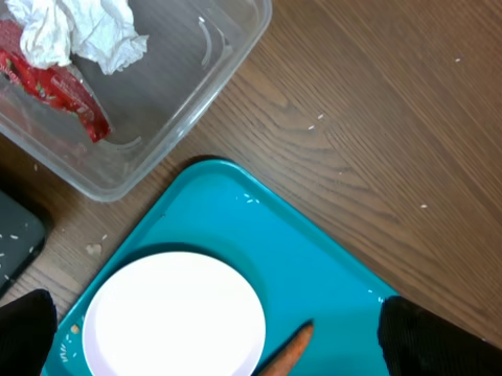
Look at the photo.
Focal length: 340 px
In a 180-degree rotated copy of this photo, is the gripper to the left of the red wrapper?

yes

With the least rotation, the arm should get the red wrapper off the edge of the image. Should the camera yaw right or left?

right

